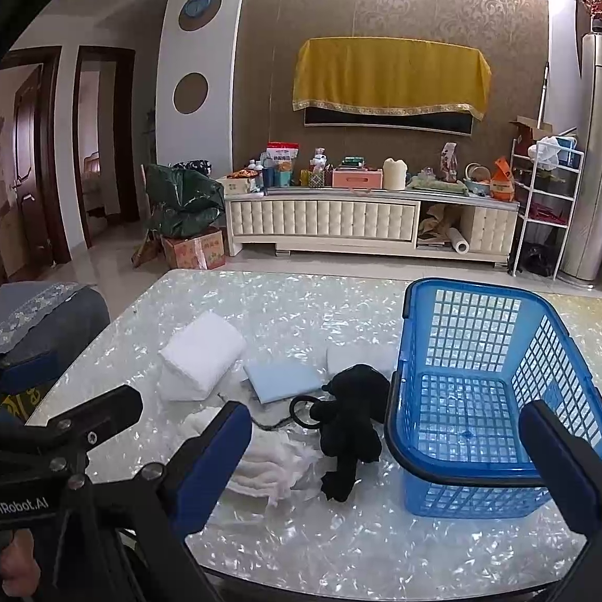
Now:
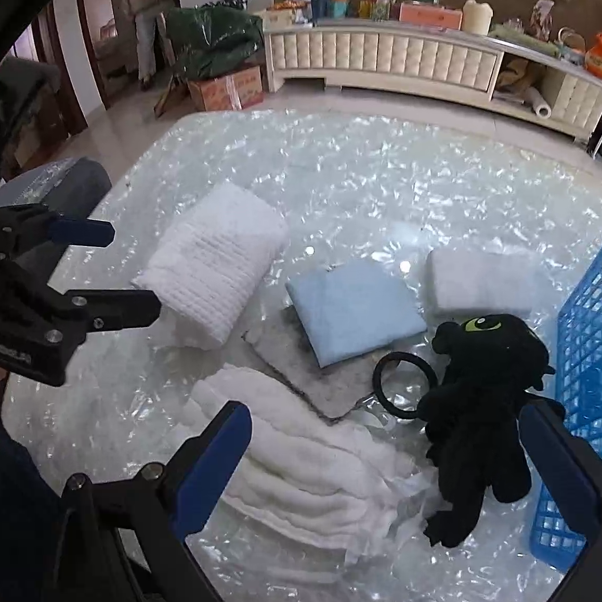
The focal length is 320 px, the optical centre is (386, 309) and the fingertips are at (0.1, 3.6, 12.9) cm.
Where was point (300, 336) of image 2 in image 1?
[251, 393]
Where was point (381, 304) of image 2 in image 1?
[297, 375]
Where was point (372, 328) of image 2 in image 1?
[291, 385]
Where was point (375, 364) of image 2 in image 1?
[290, 401]
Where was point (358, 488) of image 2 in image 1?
[278, 459]
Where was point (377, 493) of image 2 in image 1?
[290, 462]
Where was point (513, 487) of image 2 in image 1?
[372, 453]
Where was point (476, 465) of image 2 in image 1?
[348, 441]
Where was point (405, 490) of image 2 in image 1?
[305, 458]
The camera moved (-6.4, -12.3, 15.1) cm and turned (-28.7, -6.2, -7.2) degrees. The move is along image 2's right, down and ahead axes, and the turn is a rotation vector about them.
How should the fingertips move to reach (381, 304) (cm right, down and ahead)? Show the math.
Same point in image 1: (297, 375)
Lens distortion: small
Without the rotation = (297, 375) rotated by (28.7, 6.2, 7.2) degrees = (334, 202)
Disparity in y = 202 - 304 = -102 px
Pixels from centre = 202 - 309 = -107 px
Depth = (focal length × move down - pixels from centre × move ahead) / disparity = (320 × (-12.3) - (-107) × 15.1) / (-102) = (-3936 - (-1615.7)) / (-102) = -2320.3 / (-102) = 22.7 cm
Right of the camera = (x - centre x) × depth / focal length = (381 - 386) × 22.7 / 320 = -0.4 cm
Down from the camera = (y - centre y) × depth / focal length = (304 - 309) × 22.7 / 320 = -0.4 cm
Offset = (right, down, depth) - fingertips = (-0.4, -0.4, 22.7) - (0.1, 3.6, 12.9) = (-0.5, -4.0, 9.8) cm
Would closing now pinch that exact spot? no
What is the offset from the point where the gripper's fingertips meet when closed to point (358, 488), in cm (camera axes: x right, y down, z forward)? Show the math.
Same point in image 1: (278, 459)
Lens distortion: large, but it has little effect on this depth
Without the rotation = (278, 459) rotated by (28.7, 6.2, 7.2) degrees = (317, 277)
Disparity in y = 277 - 488 = -211 px
Pixels from centre = 277 - 309 = -32 px
Depth = (focal length × move down - pixels from centre × move ahead) / disparity = (320 × (-12.3) - (-32) × 15.1) / (-211) = (-3936 - (-483.2)) / (-211) = -3452.8 / (-211) = 16.4 cm
Right of the camera ≈ -1.6 cm
Down from the camera ≈ 10.4 cm
Offset = (right, down, depth) - fingertips = (-1.6, 10.4, 16.4) - (0.1, 3.6, 12.9) = (-1.7, 6.8, 3.5) cm
Would closing now pinch that exact spot? no
